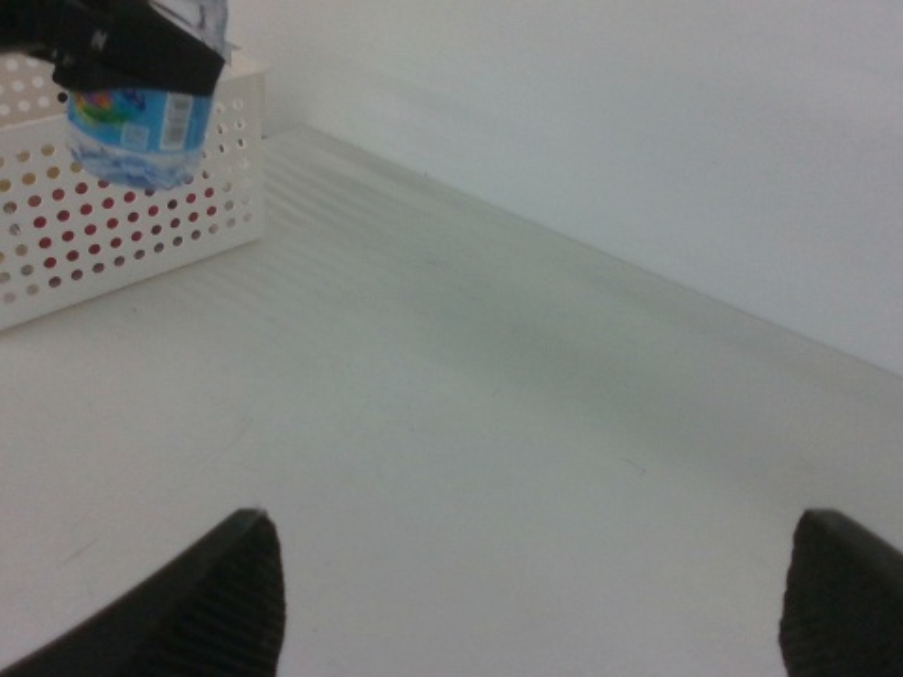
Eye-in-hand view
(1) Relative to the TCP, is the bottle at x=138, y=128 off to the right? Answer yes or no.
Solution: no
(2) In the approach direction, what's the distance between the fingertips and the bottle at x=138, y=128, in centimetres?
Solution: The forward distance from the fingertips along the approach axis to the bottle at x=138, y=128 is 30.8 cm.
